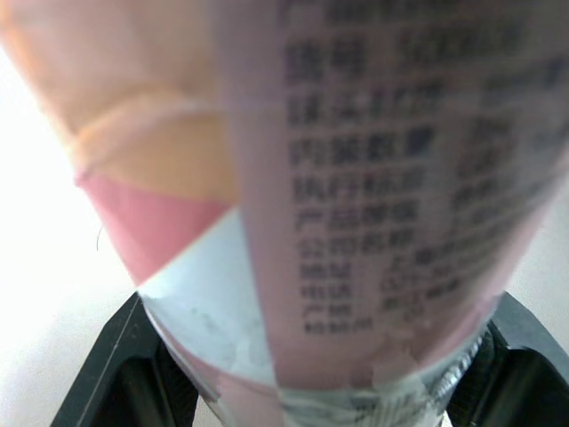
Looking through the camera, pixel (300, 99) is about 42 millimeters away.
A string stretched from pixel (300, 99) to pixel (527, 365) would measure 59 millimeters.
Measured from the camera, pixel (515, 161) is 51 millimeters away.
